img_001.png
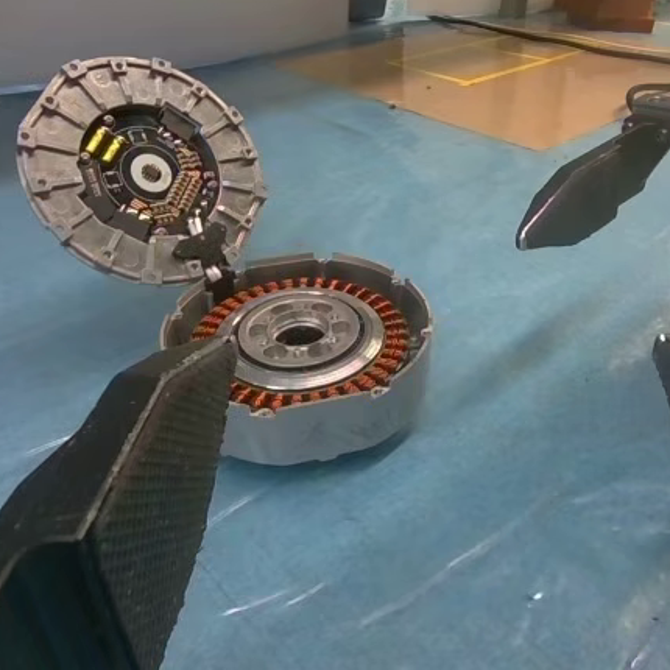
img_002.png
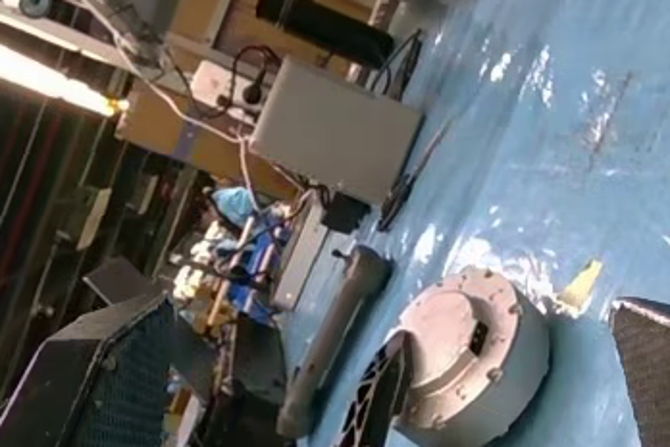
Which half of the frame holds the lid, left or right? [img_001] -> Left
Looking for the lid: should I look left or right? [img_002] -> Right
